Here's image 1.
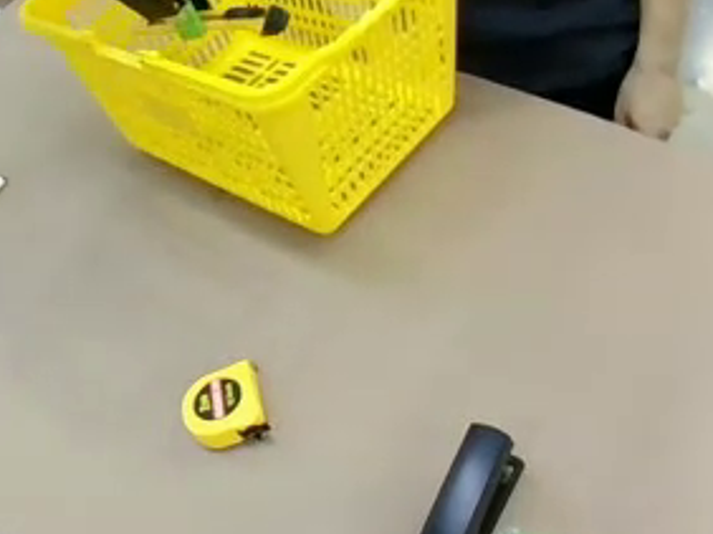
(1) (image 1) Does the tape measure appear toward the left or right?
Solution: Left.
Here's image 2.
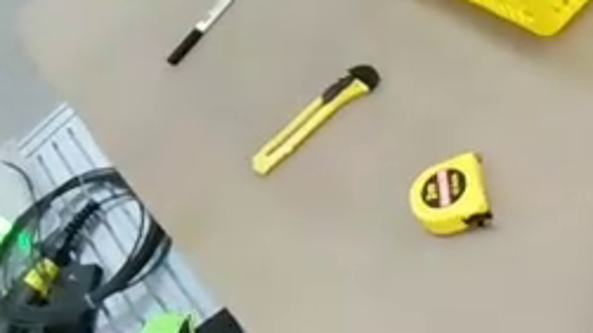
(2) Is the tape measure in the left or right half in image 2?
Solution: Right.
